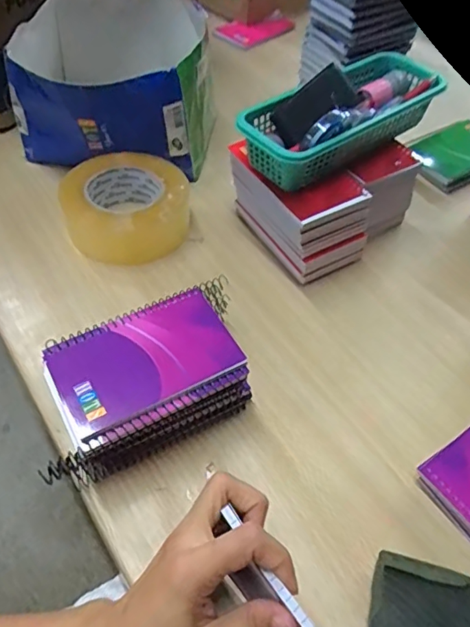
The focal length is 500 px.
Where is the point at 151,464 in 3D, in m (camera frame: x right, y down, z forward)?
(-0.066, 0.120, 0.399)

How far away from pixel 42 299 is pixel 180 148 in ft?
0.772

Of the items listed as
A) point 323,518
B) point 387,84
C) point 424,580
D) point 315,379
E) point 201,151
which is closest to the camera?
point 424,580

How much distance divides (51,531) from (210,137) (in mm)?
1071

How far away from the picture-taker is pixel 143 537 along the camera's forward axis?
0.374 metres

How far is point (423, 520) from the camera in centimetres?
38.1

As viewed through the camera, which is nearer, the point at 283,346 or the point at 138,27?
the point at 283,346

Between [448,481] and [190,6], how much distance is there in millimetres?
615

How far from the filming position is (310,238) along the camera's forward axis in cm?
47.9

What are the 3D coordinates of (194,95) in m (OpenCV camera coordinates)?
(-0.046, -0.251, 0.578)

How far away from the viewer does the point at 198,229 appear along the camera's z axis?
0.573 metres

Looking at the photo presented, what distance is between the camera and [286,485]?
399 mm

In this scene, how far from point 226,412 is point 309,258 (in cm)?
17.7

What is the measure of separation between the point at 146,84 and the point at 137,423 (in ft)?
1.184

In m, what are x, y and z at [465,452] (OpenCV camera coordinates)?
(0.181, 0.109, 0.394)

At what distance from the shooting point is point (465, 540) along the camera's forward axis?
0.371m

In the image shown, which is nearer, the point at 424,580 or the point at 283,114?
the point at 424,580

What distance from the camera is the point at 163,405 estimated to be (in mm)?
355

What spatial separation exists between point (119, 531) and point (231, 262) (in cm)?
28.8

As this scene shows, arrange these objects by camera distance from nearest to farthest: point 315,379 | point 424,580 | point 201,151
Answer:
1. point 424,580
2. point 315,379
3. point 201,151

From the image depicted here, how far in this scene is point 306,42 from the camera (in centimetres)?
73.6

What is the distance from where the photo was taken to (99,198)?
57.5 cm
